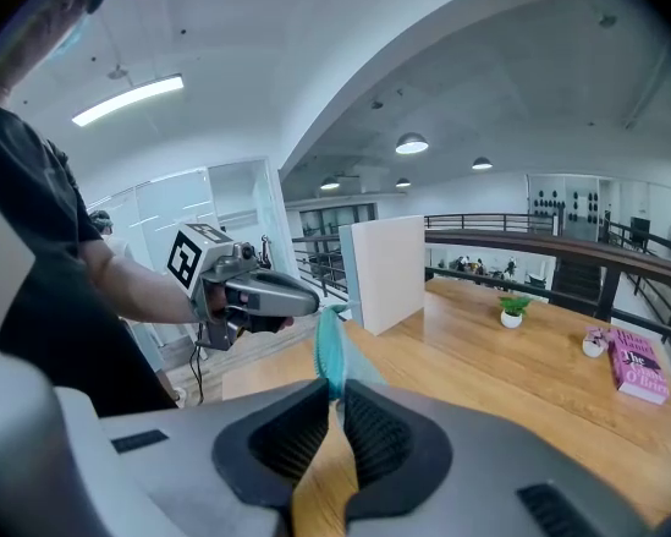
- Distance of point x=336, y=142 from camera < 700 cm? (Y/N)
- Y.
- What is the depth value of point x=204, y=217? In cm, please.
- Depth: 242.9 cm.
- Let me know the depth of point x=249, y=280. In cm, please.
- About 20.6 cm.
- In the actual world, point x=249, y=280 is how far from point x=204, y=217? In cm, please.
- It comes to 300.3 cm.
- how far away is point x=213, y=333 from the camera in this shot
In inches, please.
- The camera is 8.4 in from point x=213, y=333.
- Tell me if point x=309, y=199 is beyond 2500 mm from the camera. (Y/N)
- Y.
